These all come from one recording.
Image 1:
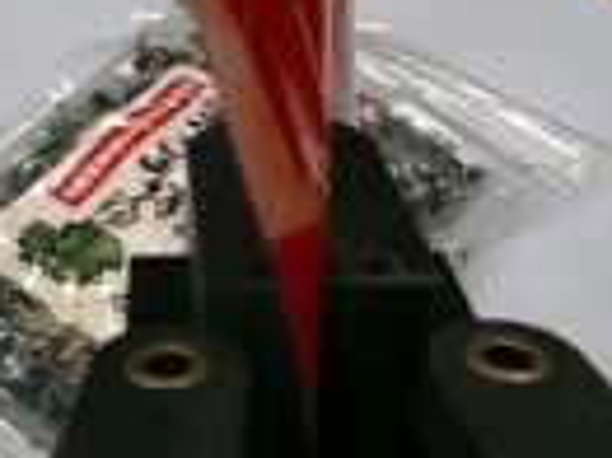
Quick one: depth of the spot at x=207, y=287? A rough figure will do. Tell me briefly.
78 mm or so.
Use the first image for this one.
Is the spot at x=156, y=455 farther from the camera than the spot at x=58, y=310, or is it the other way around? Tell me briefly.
Looks like the spot at x=58, y=310.
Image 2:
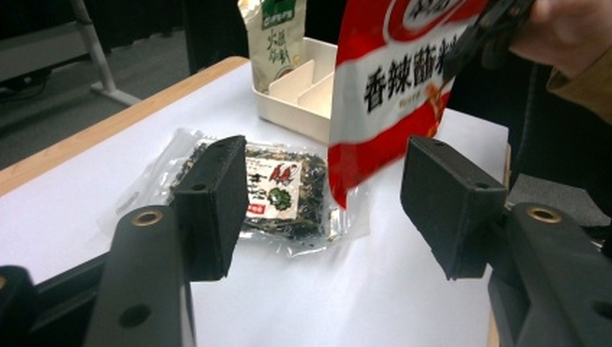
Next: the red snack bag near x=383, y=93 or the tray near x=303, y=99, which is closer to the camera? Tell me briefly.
Closer: the red snack bag
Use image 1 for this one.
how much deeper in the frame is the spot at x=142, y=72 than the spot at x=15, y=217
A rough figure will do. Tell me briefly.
By about 54 mm.
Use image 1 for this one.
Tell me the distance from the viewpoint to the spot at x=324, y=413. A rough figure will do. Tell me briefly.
I'd estimate 82 mm.
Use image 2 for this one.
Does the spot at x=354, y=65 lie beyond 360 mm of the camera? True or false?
false
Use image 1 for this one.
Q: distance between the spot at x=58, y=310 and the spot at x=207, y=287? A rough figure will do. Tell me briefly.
Straight line: 255 mm.
